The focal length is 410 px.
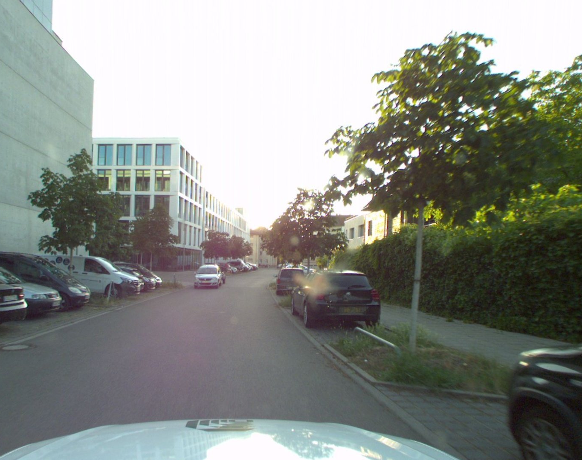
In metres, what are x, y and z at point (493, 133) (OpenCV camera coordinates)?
(2.54, -1.21, 6.10)

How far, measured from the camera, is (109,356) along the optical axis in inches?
255

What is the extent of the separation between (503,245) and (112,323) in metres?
9.83

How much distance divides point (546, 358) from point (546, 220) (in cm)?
715

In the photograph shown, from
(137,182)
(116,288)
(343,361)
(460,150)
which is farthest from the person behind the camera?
(137,182)

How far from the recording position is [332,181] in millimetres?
7714

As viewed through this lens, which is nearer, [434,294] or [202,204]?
[434,294]

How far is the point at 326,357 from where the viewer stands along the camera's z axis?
23.0ft

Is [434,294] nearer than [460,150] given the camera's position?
No

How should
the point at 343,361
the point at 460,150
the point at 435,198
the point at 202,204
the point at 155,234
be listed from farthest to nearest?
the point at 202,204
the point at 155,234
the point at 435,198
the point at 343,361
the point at 460,150

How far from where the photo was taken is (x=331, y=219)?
16.7 meters

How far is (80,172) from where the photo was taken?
49.7 ft

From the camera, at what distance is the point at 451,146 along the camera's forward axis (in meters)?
5.75

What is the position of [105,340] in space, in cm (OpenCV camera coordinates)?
(-387, 226, 795)

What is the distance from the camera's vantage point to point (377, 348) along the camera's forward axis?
7.08 meters

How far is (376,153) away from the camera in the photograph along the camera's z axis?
6.03 metres

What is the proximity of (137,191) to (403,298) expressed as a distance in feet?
149

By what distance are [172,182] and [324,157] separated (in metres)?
49.2

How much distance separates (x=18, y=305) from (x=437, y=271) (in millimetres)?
11933

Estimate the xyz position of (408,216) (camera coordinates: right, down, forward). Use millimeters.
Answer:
(1975, -208, 7859)

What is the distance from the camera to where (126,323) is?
10.4m

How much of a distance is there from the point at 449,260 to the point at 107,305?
1162 cm

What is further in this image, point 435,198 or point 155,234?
point 155,234
